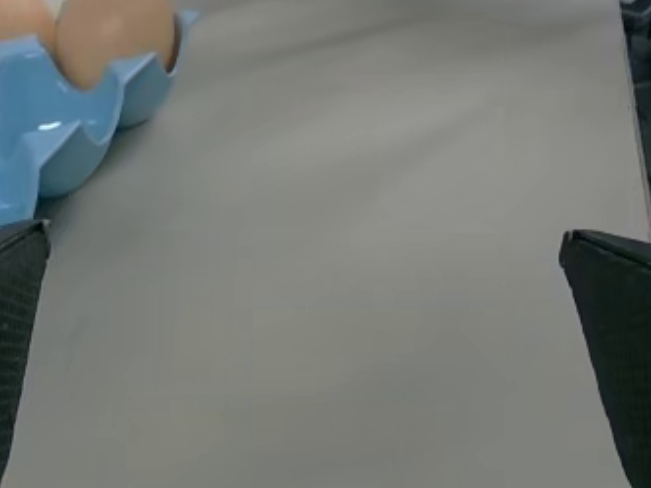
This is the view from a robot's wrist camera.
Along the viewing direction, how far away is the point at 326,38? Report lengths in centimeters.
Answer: around 32.0 cm
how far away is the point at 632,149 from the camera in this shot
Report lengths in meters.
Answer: around 0.253 m
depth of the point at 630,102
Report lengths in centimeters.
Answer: around 27.4 cm
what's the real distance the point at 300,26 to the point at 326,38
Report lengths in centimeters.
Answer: around 1.6 cm
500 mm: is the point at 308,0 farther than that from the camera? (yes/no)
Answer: no
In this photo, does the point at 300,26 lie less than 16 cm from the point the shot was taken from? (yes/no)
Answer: no
